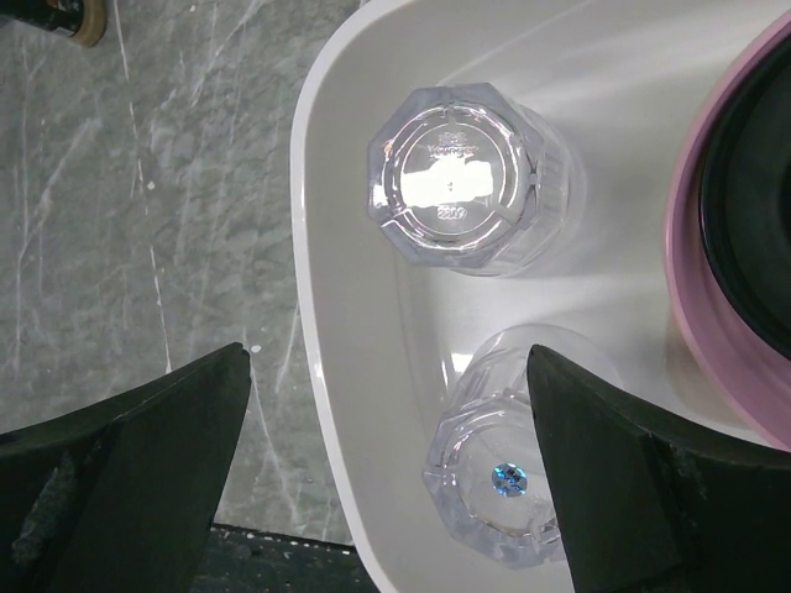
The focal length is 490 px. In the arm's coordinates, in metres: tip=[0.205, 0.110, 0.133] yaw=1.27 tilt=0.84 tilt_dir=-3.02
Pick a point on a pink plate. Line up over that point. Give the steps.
Pink plate: pixel (750, 373)
Spot straight below the gripper: (491, 302)
Gap right in the image ~ 0.113 m
Gap up in the image ~ -0.018 m
Image right, in the arm's axes = (cos(yaw), sin(yaw)) = (cos(1.27), sin(1.27)) = (0.296, 0.955)
Image up, in the arm's axes = (-sin(yaw), cos(yaw)) = (-0.955, 0.296)
Move = gap right * image right + gap up * image up = 0.113 * (0.296, 0.955) + (-0.018) * (-0.955, 0.296) = (0.051, 0.103) m
Target = tip + move = (0.205, 0.110) + (0.051, 0.103) = (0.256, 0.213) m
Length of the move = sqrt(0.051**2 + 0.103**2) = 0.115 m
Lined up already (within 0.02 m)? 0.115 >= 0.02, so no
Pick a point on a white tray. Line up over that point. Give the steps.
White tray: pixel (619, 73)
Spot straight below the gripper: (491, 302)
Gap right in the image ~ 0.057 m
Gap up in the image ~ 0.109 m
Image right, in the arm's axes = (cos(yaw), sin(yaw)) = (cos(1.27), sin(1.27)) = (0.296, 0.955)
Image up, in the arm's axes = (-sin(yaw), cos(yaw)) = (-0.955, 0.296)
Move = gap right * image right + gap up * image up = 0.057 * (0.296, 0.955) + 0.109 * (-0.955, 0.296) = (-0.087, 0.087) m
Target = tip + move = (0.205, 0.110) + (-0.087, 0.087) = (0.118, 0.197) m
Length of the move = sqrt((-0.087)**2 + 0.087**2) = 0.123 m
Lined up already (within 0.02 m)? 0.123 >= 0.02, so no
